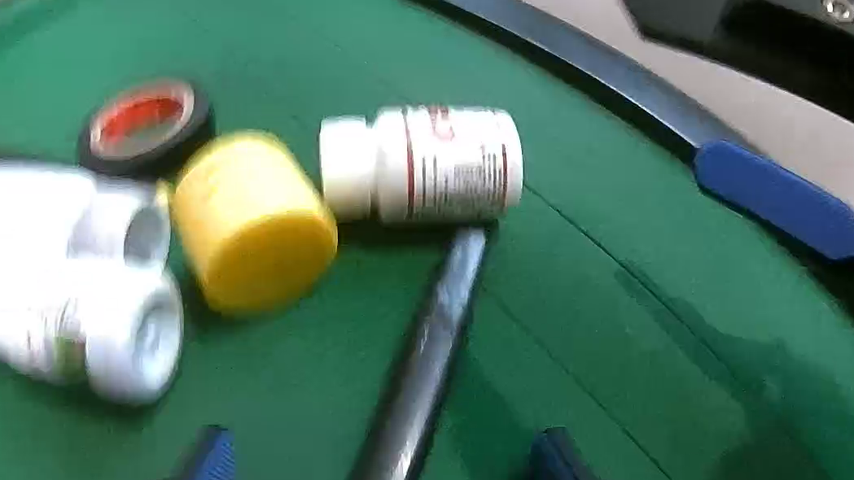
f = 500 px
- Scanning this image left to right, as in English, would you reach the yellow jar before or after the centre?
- Before.
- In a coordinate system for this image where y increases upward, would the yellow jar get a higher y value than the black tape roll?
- No.
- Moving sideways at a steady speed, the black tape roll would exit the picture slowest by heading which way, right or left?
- Right.
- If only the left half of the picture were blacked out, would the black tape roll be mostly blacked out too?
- Yes.
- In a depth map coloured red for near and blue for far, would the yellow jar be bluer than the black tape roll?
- No.
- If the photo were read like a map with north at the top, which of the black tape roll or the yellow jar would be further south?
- The yellow jar.
